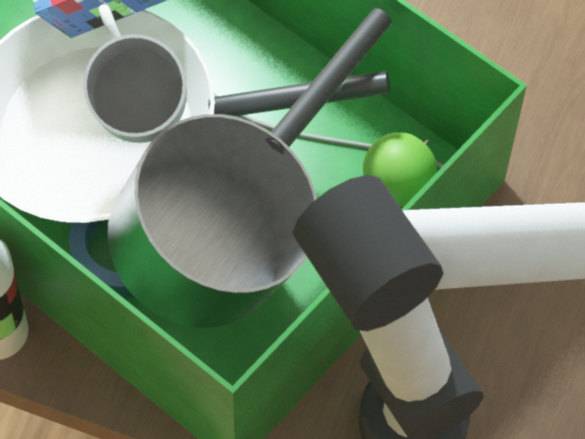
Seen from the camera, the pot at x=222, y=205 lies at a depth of 1.7 metres.
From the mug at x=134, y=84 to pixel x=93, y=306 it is 0.2 metres.
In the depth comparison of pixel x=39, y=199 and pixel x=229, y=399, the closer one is pixel x=229, y=399.
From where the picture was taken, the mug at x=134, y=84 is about 1.7 metres away.
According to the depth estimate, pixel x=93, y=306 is 1.6 metres from the camera.
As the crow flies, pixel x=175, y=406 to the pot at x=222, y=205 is 0.2 metres.
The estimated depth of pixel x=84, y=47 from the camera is 1.8 metres.
